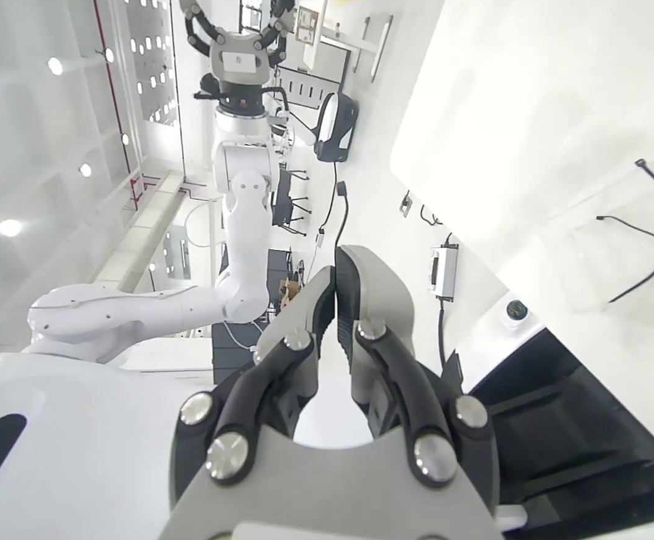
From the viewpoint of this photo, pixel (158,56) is 572.5 centimetres away.
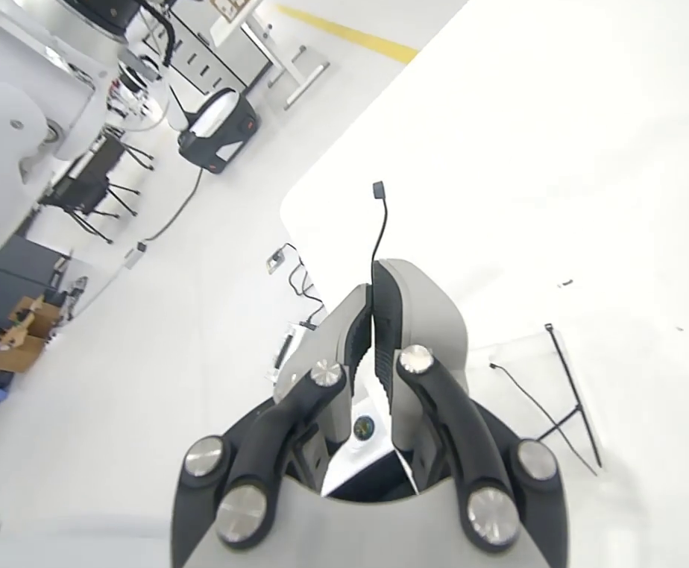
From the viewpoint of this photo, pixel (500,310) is 29.0 centimetres away.
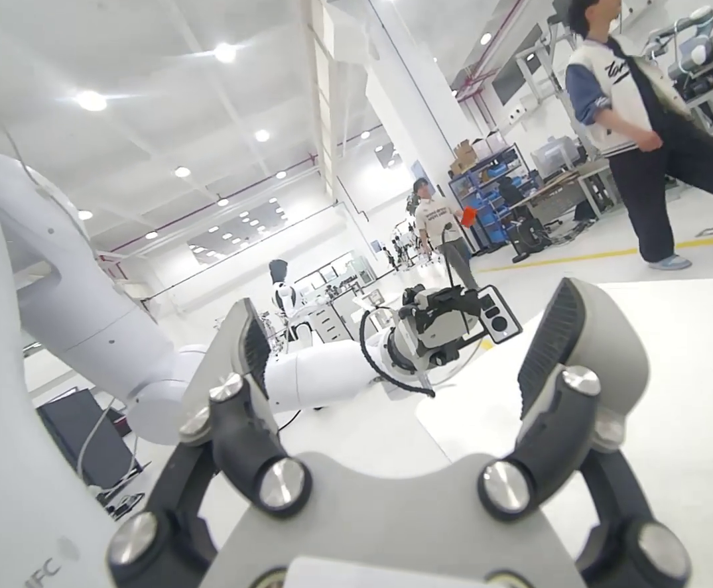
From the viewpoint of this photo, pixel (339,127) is 618.5 centimetres away.
